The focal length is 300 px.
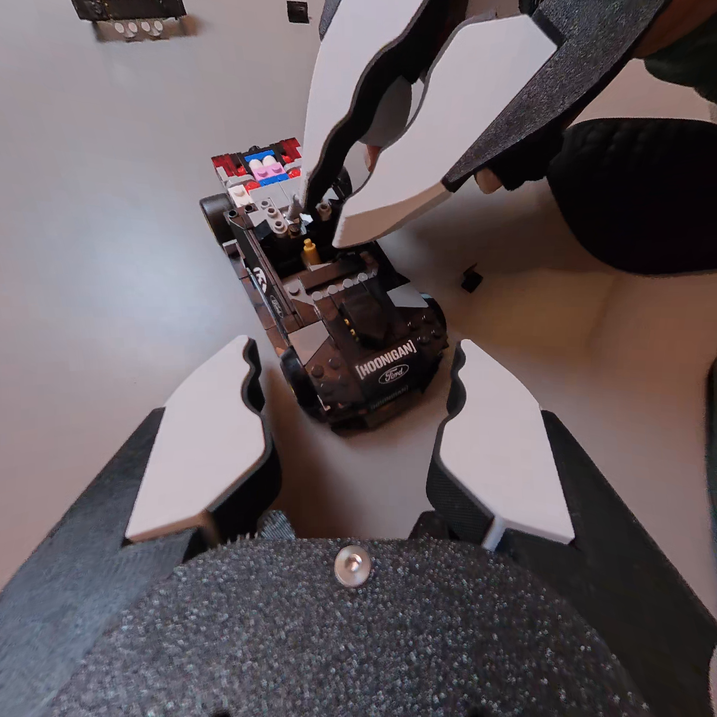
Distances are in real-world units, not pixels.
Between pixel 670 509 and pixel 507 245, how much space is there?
0.171 m

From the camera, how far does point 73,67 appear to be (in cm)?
19.2

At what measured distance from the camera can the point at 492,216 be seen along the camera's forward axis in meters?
0.204

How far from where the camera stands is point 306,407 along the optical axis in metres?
0.133

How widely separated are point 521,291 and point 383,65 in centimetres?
13.8

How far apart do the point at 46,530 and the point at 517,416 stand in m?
0.177

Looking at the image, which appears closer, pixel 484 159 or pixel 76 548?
pixel 76 548

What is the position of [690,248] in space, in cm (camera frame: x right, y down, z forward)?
(22.2, -7.3, 20.1)

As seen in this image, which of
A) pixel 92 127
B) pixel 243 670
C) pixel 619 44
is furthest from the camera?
pixel 92 127

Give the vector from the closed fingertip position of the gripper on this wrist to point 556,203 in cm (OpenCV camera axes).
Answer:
(14.3, -10.2, 7.3)

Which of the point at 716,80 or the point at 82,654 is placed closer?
the point at 82,654

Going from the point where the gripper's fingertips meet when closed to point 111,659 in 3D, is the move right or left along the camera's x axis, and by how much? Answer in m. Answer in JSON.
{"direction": "left", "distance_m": 0.031}

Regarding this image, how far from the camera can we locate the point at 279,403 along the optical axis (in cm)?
14.6

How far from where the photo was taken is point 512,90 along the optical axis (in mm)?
87

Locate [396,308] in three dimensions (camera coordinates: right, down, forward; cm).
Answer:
(1.7, -2.2, 13.5)

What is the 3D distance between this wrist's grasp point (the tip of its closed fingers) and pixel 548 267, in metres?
0.145

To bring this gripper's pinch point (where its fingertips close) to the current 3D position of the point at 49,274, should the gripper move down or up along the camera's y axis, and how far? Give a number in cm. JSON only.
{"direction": "up", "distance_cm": 3.2}

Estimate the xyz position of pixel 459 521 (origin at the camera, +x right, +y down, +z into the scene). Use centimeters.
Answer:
(2.3, 3.7, 6.9)

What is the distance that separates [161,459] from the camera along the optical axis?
0.230ft

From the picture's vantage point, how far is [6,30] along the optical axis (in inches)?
7.62

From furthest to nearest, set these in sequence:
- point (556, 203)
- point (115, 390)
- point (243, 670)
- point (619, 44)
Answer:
point (556, 203) → point (115, 390) → point (619, 44) → point (243, 670)

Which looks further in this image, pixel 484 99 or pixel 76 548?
pixel 484 99

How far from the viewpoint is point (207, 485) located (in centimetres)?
6.5

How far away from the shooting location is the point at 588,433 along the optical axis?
0.537 feet

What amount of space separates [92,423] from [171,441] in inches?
3.57

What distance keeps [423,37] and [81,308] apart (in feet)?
0.599

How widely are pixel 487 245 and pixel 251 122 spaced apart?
176 mm
